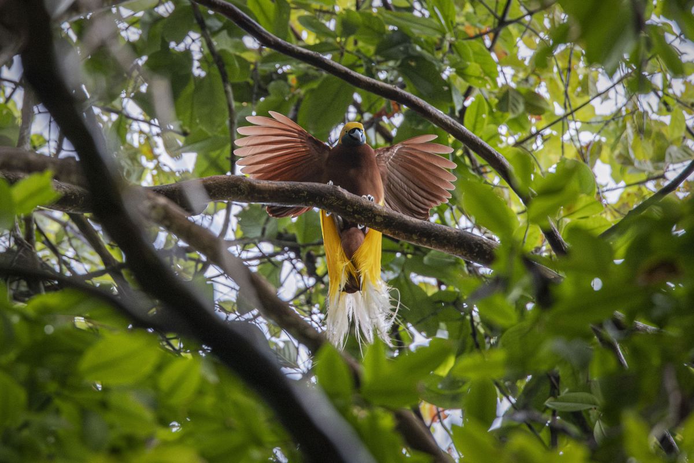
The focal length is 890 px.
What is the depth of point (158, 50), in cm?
175.1
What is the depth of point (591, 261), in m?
0.866
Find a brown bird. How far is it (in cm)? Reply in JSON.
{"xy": [357, 176], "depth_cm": 184.2}
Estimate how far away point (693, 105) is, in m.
1.972
